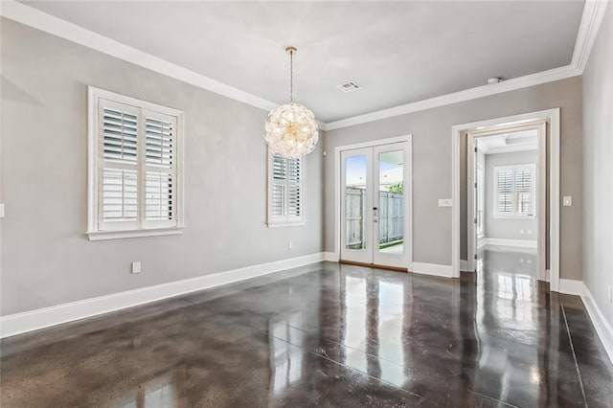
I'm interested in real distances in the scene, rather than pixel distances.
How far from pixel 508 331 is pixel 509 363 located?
2.22 feet

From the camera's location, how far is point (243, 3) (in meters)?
2.75

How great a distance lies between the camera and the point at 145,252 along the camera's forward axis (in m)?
3.71

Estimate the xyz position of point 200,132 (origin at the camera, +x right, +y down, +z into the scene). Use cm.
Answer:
(-151, -102, 432)

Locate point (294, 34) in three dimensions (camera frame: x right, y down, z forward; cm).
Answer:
(-13, -179, 322)

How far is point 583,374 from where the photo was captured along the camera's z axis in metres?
2.08

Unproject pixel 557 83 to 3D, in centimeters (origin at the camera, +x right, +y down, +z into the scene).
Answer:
(341, -163, 411)

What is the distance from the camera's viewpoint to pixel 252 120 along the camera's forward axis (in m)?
5.09

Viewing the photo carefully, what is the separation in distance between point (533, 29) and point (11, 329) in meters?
5.83

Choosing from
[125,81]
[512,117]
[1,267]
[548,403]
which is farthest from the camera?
[512,117]

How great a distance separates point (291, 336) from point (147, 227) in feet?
7.32

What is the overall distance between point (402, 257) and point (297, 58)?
3.81 meters

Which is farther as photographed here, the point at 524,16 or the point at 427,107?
the point at 427,107

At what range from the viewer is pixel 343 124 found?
6320 millimetres

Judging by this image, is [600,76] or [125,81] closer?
[600,76]

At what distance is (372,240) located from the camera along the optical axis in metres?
5.99

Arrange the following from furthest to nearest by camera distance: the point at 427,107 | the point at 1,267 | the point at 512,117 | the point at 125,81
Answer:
1. the point at 427,107
2. the point at 512,117
3. the point at 125,81
4. the point at 1,267

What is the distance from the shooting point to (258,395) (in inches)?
74.0

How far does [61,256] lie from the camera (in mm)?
3068

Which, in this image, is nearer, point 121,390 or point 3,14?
point 121,390

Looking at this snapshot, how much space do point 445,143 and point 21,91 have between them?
18.0 ft

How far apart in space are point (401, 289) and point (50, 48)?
194 inches

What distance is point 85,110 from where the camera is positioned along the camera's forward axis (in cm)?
322
